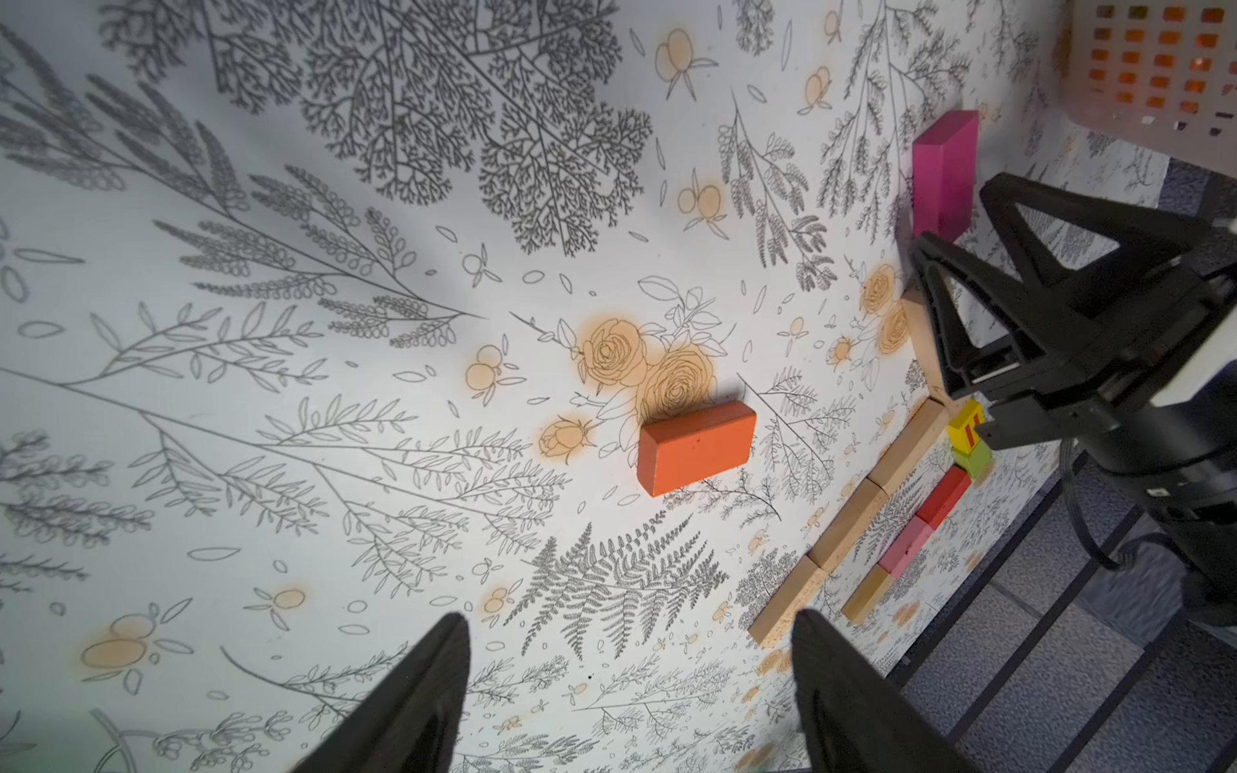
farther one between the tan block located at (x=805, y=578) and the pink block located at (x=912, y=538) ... pink block
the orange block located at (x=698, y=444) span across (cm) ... 3
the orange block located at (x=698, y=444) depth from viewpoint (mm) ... 202
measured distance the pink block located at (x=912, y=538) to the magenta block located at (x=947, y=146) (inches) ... 14
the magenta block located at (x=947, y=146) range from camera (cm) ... 20
